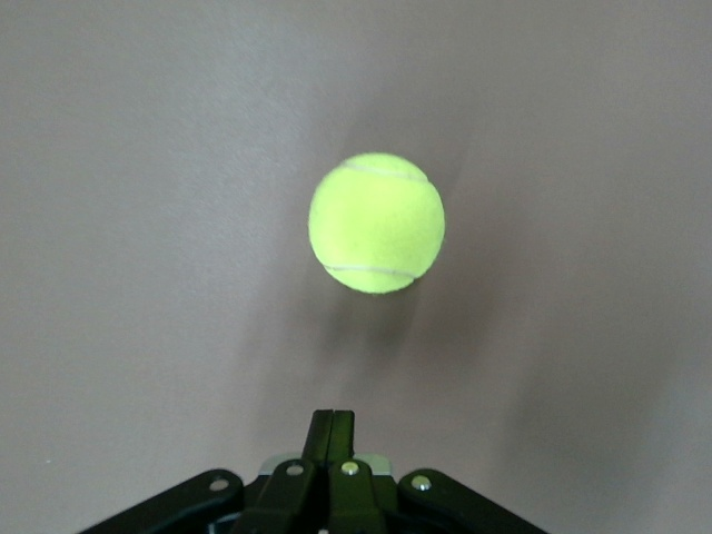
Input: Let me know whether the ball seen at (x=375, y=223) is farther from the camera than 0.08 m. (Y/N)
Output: Y.
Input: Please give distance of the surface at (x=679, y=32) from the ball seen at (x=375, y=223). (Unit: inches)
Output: About 7.9 in.
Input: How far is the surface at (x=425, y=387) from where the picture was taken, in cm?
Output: About 24.4 cm.
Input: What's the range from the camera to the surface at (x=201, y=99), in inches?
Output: About 8.3 in.
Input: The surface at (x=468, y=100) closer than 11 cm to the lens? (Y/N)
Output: N.
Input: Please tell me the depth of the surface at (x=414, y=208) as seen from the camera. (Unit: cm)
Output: About 18.5 cm.
